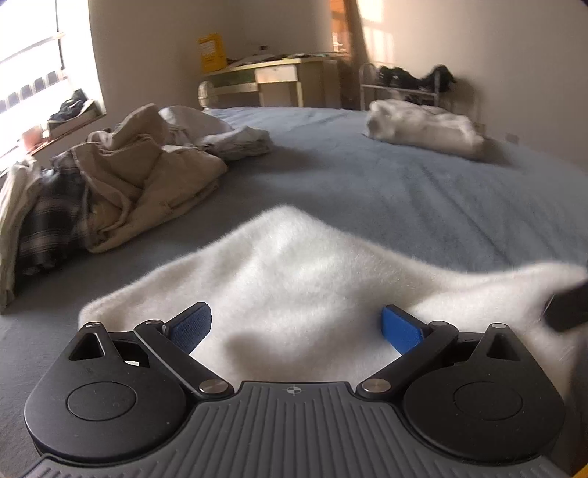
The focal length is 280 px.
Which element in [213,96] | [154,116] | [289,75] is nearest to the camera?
[154,116]

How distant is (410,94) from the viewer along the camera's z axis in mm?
1343

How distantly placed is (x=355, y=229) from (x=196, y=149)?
279mm

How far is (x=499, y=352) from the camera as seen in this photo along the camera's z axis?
70 millimetres

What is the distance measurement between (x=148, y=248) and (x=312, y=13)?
6.471ft

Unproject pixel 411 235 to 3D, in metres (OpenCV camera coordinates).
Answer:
(0.127, -0.003, 0.276)

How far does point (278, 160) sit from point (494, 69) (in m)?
1.538

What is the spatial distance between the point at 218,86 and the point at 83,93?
1.072 meters

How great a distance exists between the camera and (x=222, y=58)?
5.172 ft

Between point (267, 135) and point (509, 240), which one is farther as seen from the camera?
point (267, 135)

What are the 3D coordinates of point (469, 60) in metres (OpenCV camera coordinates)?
(1.022, -1.038, 1.085)

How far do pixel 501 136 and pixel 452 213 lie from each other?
1.523 meters

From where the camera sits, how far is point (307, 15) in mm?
1458

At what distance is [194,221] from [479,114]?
1706 millimetres

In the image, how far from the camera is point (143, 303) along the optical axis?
0.561 ft

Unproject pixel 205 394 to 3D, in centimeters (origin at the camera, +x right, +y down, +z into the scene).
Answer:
(-2.2, 4.0, 5.9)

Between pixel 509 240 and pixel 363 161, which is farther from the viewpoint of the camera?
pixel 363 161

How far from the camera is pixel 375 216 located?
1.017 feet

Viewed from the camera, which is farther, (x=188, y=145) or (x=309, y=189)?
(x=188, y=145)

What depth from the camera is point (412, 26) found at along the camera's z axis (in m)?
1.165

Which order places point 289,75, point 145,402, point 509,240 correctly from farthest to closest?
point 289,75, point 509,240, point 145,402

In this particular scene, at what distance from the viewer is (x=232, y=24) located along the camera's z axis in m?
1.670

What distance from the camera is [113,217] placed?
0.321 meters
